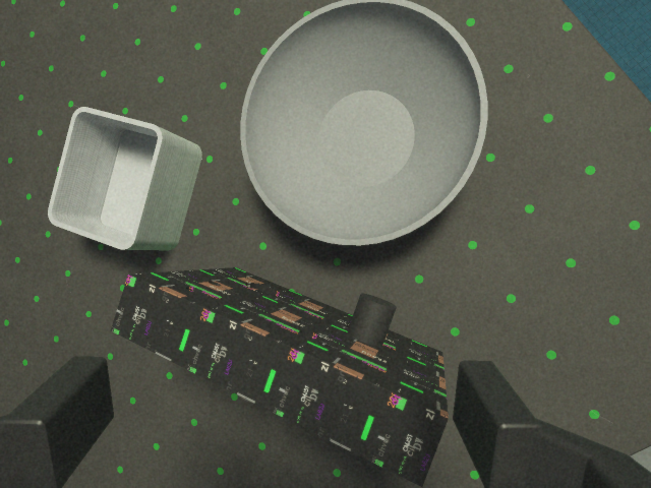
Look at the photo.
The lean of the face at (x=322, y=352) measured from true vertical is 0 degrees.
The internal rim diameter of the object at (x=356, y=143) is 6.4 inches.
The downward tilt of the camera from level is 75 degrees.
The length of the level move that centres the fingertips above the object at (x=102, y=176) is 9.2 inches.
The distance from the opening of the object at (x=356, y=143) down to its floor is 1.7 inches.
